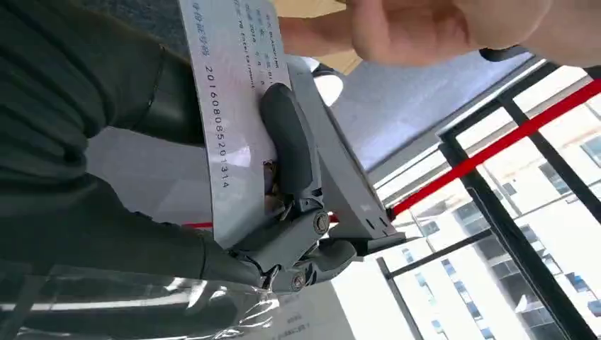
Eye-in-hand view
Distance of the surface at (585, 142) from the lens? Roughly 2.67 metres.
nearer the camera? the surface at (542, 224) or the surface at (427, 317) The surface at (542, 224).
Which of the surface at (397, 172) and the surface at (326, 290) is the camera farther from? The surface at (397, 172).
